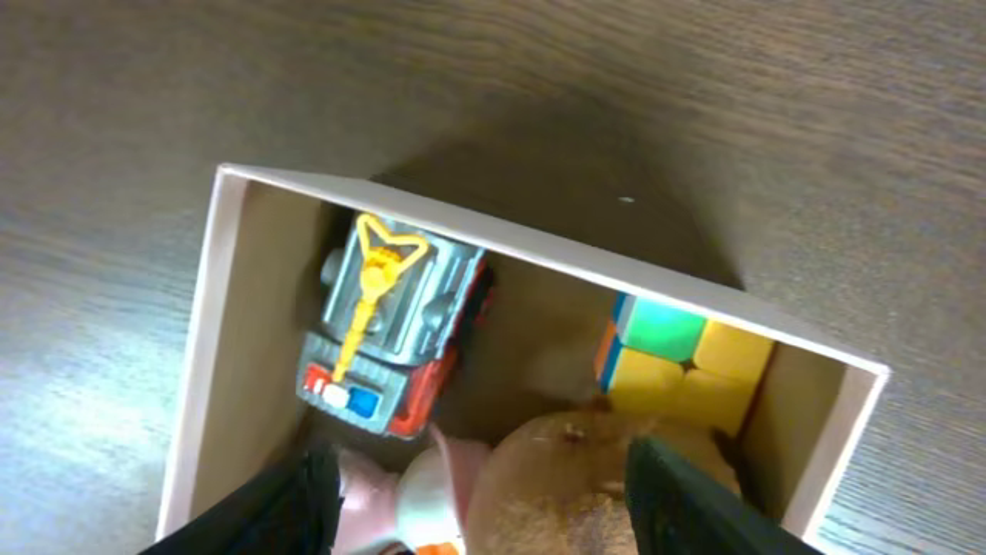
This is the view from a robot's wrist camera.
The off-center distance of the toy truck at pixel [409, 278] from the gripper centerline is 1.1 in left.
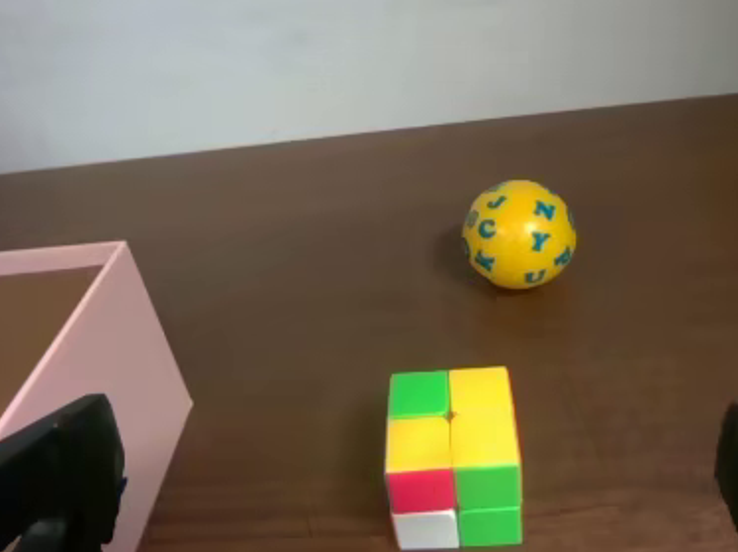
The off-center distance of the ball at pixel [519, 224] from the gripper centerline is 1.9 in right.
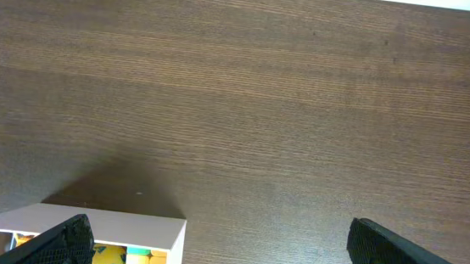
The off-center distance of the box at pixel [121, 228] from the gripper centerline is 4.1 in left.
